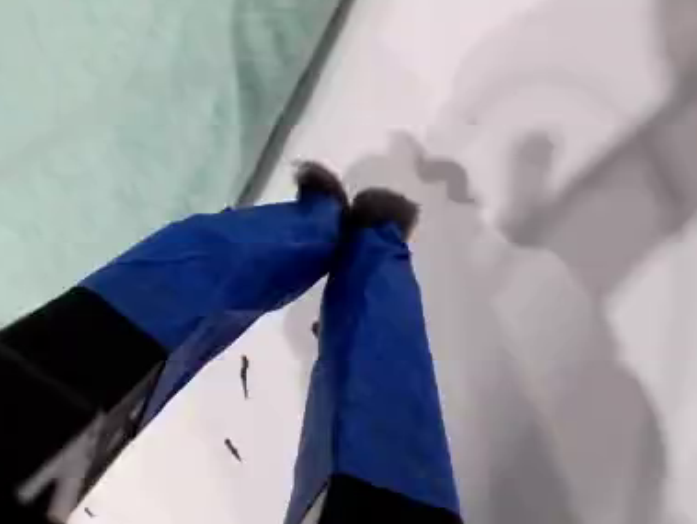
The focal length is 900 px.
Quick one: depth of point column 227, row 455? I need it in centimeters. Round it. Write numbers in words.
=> Twenty-four centimetres
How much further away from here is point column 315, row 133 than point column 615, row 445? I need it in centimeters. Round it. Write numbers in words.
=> Three centimetres
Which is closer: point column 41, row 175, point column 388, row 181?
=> Point column 388, row 181
